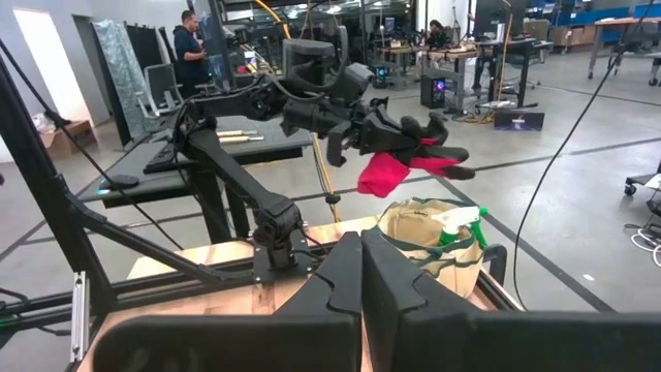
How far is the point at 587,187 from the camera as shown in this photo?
2.64 metres

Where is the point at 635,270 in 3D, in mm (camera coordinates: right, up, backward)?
(1684, -447, -1807)

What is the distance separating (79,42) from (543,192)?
6.43 metres

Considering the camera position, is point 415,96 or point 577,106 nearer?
point 577,106

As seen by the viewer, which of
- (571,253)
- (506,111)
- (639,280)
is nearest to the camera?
(639,280)

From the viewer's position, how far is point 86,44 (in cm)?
511.0

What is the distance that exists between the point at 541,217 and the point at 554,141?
168.7 cm

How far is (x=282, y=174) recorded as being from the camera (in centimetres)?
350.1

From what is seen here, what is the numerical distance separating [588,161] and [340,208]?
2.35 m

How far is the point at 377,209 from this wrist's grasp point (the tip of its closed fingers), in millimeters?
2611

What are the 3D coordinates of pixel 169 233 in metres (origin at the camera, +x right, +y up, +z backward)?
(-1.247, -0.354, -2.639)

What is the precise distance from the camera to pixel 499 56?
422.2 centimetres

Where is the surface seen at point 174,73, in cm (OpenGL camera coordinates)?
(-210.9, 157.4, -457.4)

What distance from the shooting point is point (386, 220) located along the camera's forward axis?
0.63 m

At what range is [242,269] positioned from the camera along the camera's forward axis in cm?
73.6

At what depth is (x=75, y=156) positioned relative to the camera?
461.7 centimetres

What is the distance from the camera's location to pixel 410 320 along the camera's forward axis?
0.197ft

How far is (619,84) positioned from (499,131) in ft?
10.35

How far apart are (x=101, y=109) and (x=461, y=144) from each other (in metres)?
5.53

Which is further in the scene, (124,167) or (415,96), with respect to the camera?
(415,96)

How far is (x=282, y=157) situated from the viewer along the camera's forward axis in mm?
1126

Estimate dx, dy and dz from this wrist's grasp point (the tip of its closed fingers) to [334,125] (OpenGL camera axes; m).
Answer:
(-0.001, 0.110, -0.381)

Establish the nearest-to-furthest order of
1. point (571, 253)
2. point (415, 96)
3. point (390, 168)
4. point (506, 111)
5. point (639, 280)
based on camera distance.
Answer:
point (390, 168), point (639, 280), point (571, 253), point (506, 111), point (415, 96)

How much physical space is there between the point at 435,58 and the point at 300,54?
5.19 meters

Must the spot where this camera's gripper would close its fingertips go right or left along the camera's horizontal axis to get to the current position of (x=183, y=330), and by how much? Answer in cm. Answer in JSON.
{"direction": "left", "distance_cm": 2.5}

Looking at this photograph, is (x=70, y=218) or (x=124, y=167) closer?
(x=70, y=218)

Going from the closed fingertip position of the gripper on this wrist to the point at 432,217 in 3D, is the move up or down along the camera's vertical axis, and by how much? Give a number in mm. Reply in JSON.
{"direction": "down", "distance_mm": 35}
